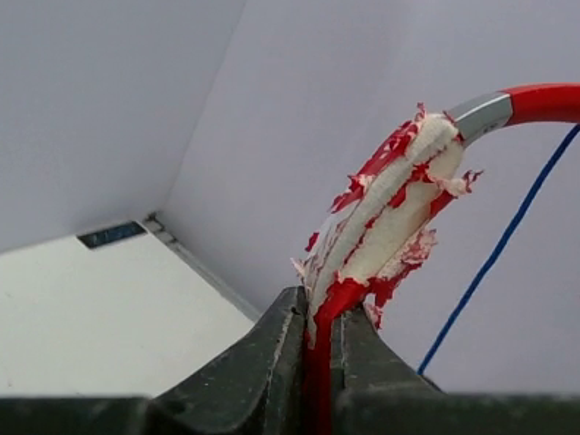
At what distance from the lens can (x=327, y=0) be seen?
764 millimetres

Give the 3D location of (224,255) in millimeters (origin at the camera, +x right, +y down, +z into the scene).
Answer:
(-104, 63, 952)

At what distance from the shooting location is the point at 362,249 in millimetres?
124

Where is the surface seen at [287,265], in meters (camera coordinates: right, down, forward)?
(-0.002, 0.075, 0.890)

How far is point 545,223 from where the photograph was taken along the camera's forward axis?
675mm

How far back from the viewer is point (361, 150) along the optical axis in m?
0.784

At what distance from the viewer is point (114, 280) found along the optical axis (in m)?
0.810

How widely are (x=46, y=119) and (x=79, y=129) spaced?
55 mm

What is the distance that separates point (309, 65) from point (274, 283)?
0.337 metres

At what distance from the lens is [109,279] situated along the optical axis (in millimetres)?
808

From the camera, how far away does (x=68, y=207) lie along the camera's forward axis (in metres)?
0.813

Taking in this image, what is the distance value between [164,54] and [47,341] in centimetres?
38.3

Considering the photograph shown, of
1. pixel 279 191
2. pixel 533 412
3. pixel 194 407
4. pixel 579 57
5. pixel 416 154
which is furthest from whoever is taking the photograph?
pixel 279 191

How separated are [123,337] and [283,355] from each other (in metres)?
0.679

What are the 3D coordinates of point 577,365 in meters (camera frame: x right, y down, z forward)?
(0.364, 0.187, 0.688)

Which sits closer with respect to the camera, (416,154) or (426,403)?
(426,403)

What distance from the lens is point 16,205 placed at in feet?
2.416

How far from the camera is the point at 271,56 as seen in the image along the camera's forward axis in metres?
0.826

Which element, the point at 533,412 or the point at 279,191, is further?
the point at 279,191

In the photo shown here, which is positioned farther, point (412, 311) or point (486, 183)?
point (412, 311)

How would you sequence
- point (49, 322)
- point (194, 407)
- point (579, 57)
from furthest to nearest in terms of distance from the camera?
point (49, 322), point (579, 57), point (194, 407)

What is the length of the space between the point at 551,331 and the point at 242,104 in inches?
21.11

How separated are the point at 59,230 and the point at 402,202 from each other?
2.562ft
